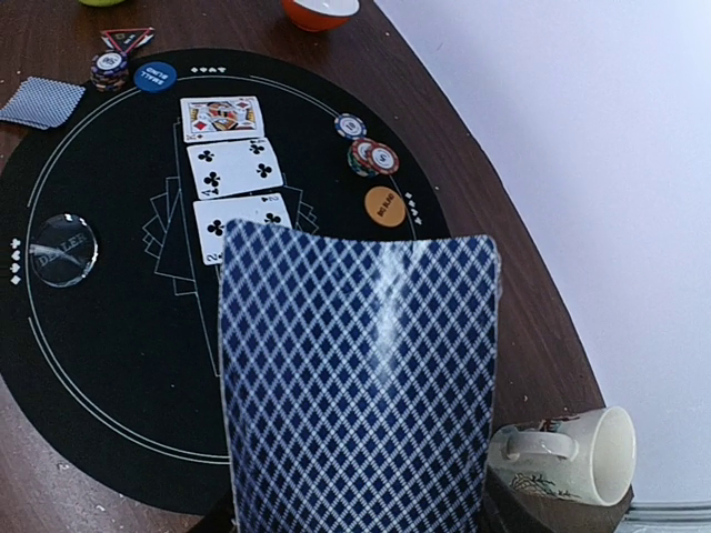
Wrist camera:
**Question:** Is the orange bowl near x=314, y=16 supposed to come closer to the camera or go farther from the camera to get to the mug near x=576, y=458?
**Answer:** closer

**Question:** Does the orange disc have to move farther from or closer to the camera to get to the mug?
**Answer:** closer

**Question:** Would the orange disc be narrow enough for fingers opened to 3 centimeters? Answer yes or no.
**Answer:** no

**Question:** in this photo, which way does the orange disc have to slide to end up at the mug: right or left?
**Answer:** right

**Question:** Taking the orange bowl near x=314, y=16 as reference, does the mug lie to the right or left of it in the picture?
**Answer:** right

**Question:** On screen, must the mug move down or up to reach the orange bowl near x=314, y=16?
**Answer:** up

